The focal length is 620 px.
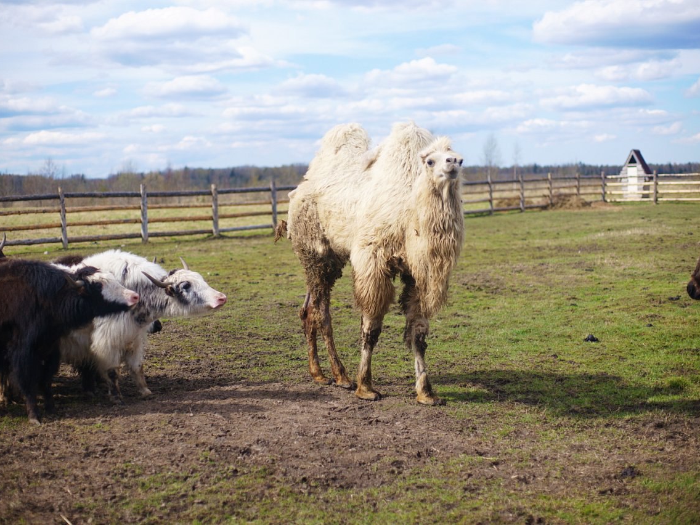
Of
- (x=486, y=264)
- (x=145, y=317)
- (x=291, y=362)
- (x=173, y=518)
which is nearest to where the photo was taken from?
(x=173, y=518)

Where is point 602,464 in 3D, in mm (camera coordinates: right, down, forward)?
(1845, 1472, 4579)

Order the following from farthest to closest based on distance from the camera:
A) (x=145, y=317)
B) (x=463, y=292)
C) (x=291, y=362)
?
1. (x=463, y=292)
2. (x=291, y=362)
3. (x=145, y=317)

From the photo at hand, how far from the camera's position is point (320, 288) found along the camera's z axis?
7.07 metres

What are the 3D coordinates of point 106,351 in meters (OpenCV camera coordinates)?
(-2.27, 0.83, 5.76)

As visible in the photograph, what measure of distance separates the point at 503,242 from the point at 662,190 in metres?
22.4

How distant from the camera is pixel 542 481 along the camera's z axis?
4.32 metres

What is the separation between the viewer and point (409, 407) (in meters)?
5.84

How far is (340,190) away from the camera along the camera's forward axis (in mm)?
6726

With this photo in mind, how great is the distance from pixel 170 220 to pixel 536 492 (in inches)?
737

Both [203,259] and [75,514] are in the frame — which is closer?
[75,514]

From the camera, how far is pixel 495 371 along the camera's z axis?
276 inches

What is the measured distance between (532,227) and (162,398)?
19.5m

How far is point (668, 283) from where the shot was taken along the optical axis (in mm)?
11274

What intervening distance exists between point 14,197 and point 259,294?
11.5 m

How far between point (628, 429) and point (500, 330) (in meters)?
3.56

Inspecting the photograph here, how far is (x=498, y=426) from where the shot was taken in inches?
212

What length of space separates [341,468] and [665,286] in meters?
8.66

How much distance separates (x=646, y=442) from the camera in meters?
4.96

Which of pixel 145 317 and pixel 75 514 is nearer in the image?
pixel 75 514

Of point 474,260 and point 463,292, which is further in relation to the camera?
point 474,260

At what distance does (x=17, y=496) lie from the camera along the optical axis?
4.00 m

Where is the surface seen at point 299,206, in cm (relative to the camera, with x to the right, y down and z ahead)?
(-58, -65, 713)
